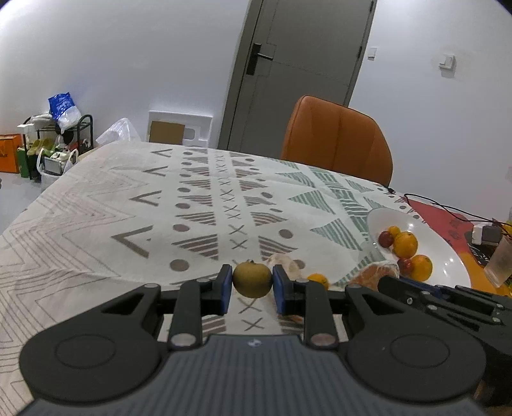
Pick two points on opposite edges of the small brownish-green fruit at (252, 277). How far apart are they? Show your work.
Physical span: about 2.1 cm
Opposite edges: (247, 297), (257, 263)
Apparent span = sqrt((257 - 247)^2 + (297 - 263)^2) = 35 px
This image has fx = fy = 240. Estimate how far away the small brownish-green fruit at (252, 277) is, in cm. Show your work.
Distance = focal length * physical span / apparent span = 240 * 2.1 / 35 = 14.4 cm
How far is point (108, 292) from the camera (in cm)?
16.8
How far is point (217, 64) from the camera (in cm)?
134.5
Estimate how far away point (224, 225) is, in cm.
27.4
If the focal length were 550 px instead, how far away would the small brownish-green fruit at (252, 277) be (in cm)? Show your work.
Distance = focal length * physical span / apparent span = 550 * 2.1 / 35 = 33.0 cm
